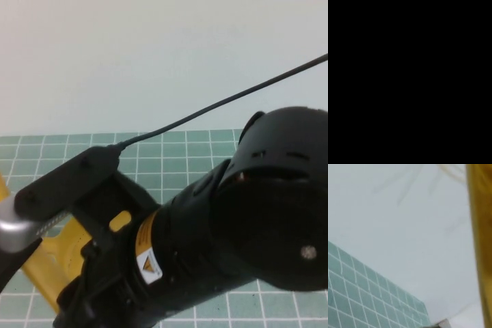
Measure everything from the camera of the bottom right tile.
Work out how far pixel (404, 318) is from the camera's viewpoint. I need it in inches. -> It's 38.8 inches away.
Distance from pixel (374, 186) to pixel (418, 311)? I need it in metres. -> About 0.456 metres, straight-line.
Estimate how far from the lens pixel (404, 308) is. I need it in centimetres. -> Estimated at 102.0 centimetres.
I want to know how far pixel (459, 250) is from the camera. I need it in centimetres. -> About 91.0 centimetres.
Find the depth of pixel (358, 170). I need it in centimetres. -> I'd say 65.0 centimetres.
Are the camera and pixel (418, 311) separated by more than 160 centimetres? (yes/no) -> No.
